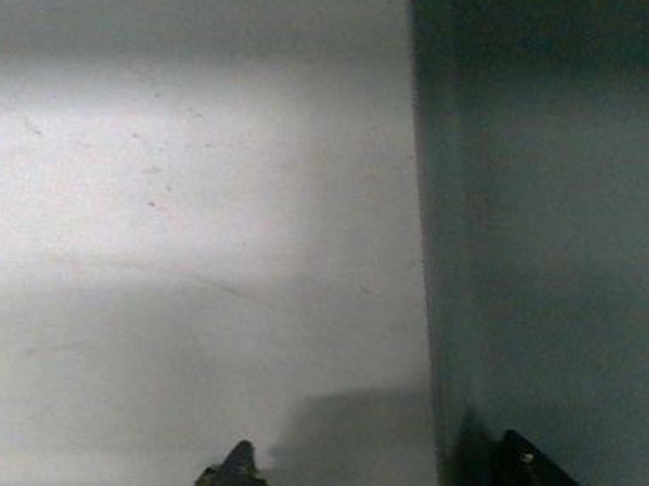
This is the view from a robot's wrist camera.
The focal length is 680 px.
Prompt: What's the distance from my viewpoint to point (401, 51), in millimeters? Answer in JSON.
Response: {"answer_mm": 119}

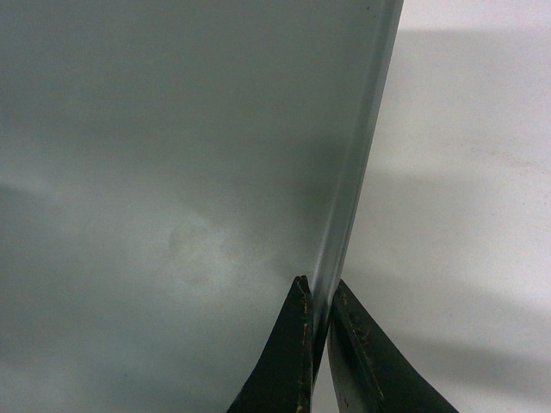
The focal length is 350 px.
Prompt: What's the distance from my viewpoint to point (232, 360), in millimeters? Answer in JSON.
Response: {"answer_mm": 108}

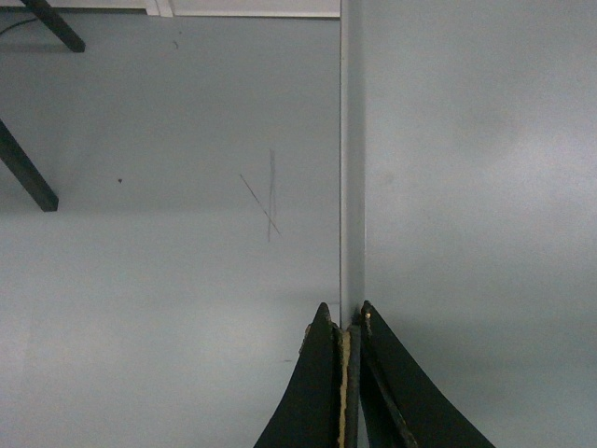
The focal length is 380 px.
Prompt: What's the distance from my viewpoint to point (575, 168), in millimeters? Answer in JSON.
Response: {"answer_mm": 116}

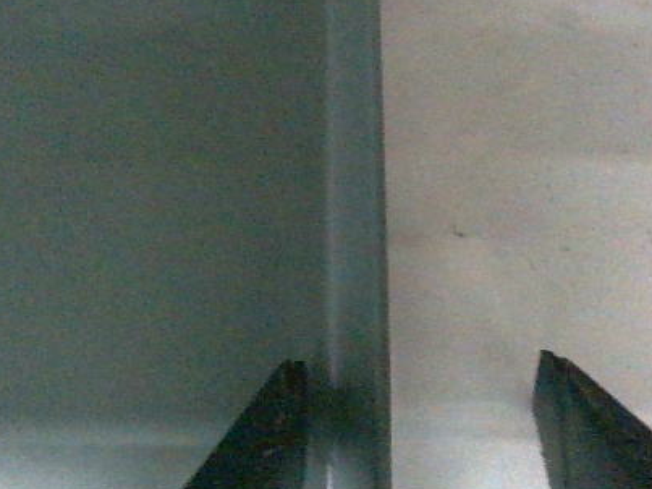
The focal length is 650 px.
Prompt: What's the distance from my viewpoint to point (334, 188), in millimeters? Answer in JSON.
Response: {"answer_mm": 106}

